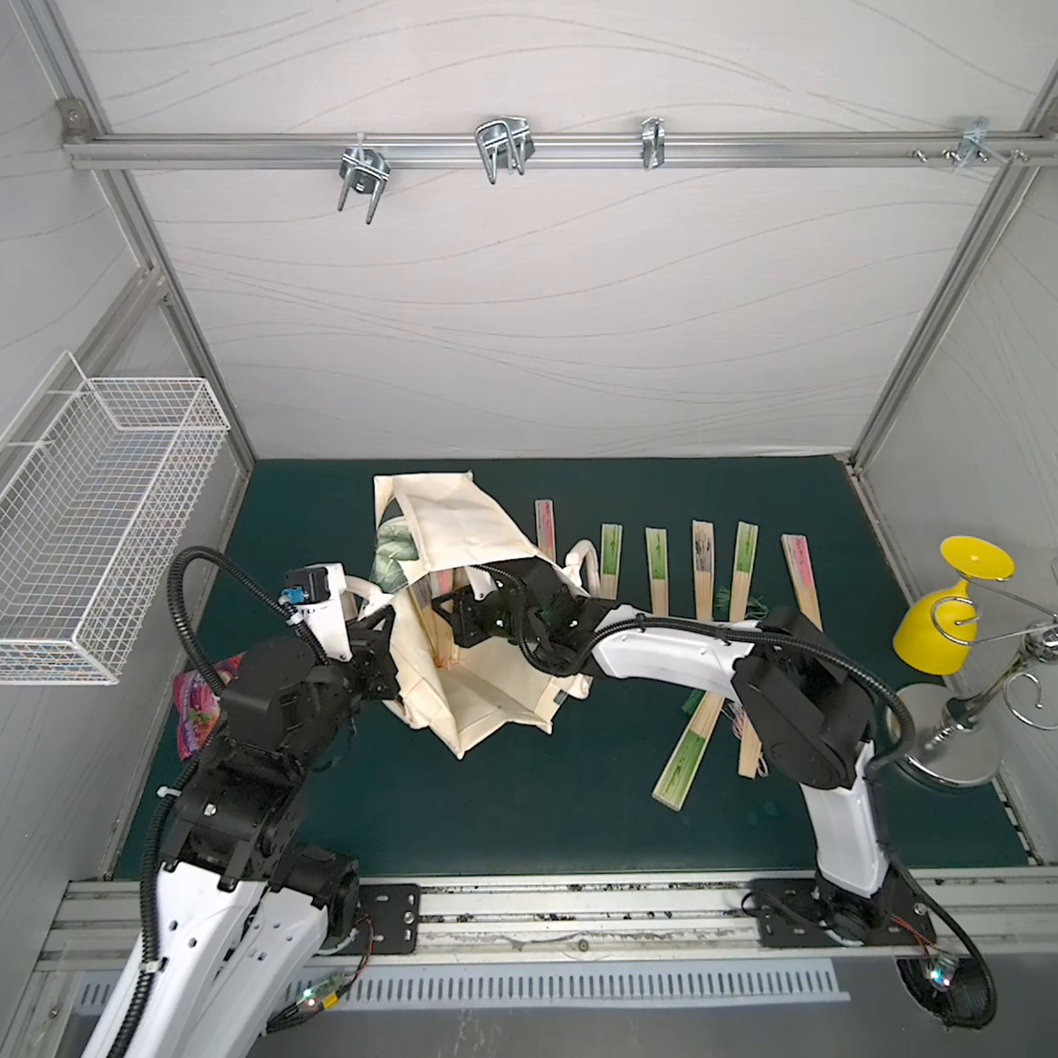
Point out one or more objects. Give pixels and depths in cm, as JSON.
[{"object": "bamboo folding fan pink tassel", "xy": [701, 533], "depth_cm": 112.5}, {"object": "white wire basket", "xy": [60, 561], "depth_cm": 70.0}]
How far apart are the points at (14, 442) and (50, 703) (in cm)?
29.9
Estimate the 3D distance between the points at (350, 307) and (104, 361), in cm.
35.0
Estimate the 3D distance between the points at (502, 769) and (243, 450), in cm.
76.8
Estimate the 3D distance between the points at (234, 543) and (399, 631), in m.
0.56
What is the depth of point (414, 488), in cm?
86.3
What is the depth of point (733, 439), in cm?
123.7
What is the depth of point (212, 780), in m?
0.51
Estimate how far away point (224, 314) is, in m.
1.02
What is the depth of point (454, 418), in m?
1.22
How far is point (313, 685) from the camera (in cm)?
51.4
